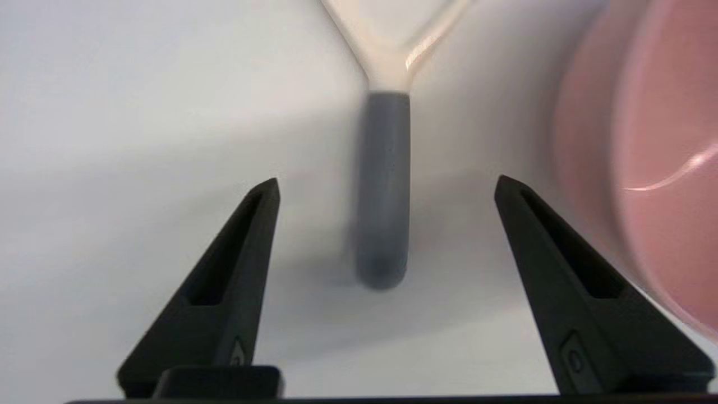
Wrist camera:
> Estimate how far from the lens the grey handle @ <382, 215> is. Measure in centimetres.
About 15.8 centimetres
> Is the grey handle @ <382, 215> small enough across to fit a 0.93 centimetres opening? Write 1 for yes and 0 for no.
0
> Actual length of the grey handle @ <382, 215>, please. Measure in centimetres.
About 9.1 centimetres
